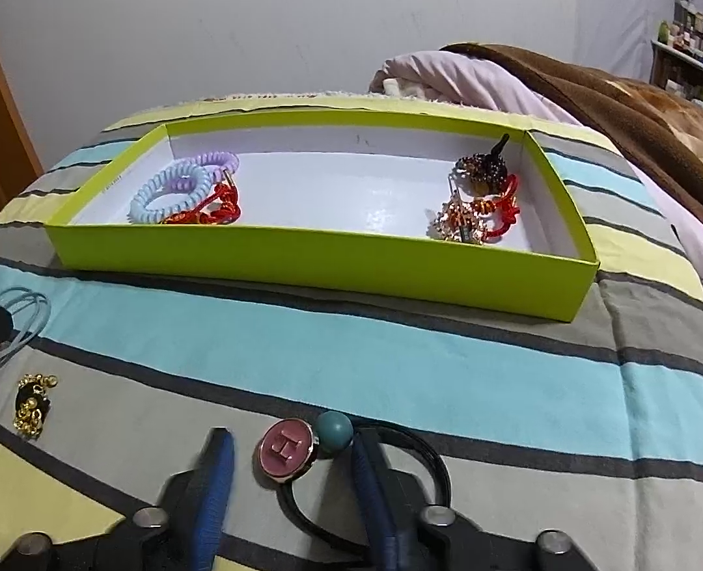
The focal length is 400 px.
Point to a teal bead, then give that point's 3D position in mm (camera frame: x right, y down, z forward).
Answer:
(333, 429), at (-5, 43, 116)

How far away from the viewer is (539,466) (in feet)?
0.376

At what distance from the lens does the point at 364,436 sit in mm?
108

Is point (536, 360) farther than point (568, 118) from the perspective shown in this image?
No

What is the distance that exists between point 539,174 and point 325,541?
0.730 ft

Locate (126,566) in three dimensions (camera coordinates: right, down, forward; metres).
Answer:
(-0.039, 0.049, 0.050)

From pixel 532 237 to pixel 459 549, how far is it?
179 millimetres

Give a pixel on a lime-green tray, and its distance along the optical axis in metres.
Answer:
(325, 259), 0.160 metres

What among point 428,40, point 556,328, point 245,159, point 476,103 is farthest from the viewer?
point 428,40

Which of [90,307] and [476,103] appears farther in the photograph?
[476,103]

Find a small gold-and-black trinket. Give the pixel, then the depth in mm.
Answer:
(36, 405), 118 mm

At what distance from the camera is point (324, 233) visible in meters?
0.151

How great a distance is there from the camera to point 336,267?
0.163 metres

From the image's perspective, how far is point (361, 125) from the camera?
0.879 feet

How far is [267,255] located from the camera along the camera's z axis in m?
0.164

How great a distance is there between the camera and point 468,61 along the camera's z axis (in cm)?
55.1

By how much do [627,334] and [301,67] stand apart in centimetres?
125.2

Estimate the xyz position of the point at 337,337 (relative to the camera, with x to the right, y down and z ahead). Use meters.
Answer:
(-0.005, 0.020, 0.156)

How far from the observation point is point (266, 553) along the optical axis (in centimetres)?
9.5

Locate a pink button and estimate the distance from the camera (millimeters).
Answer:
(288,449), 111 millimeters

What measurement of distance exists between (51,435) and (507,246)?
229 mm
